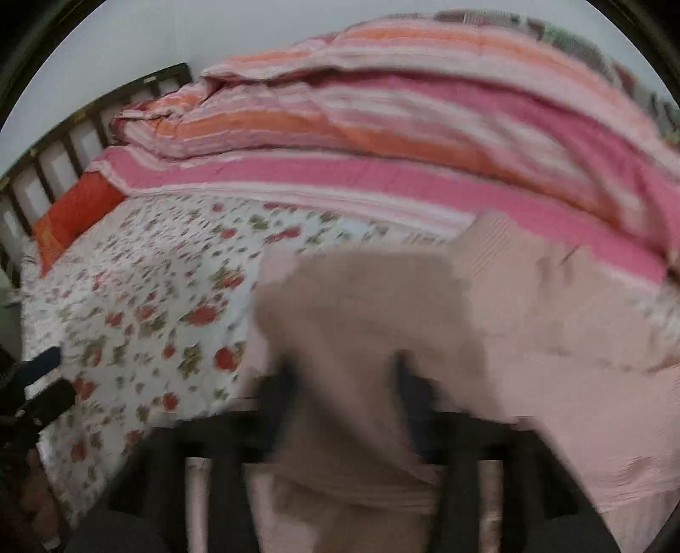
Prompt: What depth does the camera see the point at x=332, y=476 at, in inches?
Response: 3.9

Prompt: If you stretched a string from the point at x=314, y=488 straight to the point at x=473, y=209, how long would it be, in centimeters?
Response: 25.6

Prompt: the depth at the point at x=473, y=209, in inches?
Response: 8.9

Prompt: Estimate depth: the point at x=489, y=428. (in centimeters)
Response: 6.1

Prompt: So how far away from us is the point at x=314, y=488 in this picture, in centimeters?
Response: 9.3

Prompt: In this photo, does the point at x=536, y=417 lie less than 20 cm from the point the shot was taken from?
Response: yes

